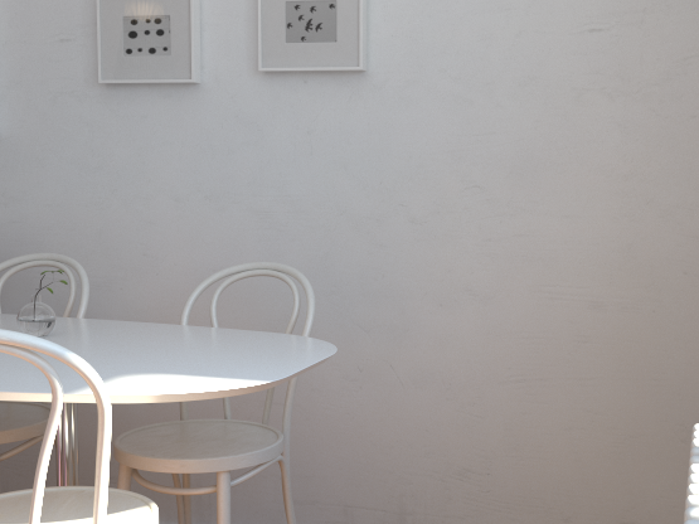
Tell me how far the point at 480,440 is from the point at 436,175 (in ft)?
2.50

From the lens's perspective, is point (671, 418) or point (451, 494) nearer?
point (671, 418)

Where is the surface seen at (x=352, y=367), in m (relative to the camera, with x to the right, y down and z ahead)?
(0.01, 0.31, 3.26)

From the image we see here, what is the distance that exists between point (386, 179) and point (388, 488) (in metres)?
0.90

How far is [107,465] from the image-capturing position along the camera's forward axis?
75.7 inches

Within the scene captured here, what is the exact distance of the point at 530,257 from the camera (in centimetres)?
306

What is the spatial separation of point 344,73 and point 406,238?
50cm

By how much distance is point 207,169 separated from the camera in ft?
11.0

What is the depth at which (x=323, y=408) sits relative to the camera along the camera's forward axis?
10.8 ft

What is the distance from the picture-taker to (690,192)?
291cm

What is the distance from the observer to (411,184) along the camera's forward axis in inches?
124

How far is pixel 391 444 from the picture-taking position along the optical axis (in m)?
3.24

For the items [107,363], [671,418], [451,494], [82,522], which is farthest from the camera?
[451,494]

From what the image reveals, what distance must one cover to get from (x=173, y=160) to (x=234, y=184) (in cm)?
21

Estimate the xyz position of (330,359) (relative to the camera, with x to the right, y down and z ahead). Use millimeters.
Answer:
(-54, 286, 3276)

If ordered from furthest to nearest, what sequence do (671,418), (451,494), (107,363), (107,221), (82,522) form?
(107,221)
(451,494)
(671,418)
(107,363)
(82,522)

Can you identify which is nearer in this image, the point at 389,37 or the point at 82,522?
the point at 82,522

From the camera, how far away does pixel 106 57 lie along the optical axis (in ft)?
11.1

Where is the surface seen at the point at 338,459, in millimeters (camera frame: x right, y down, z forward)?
(-32, 581, 3295)

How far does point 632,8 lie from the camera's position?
293cm

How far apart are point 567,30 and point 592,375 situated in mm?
942

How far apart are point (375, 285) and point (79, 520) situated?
1.31m

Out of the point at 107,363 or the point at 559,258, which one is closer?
the point at 107,363
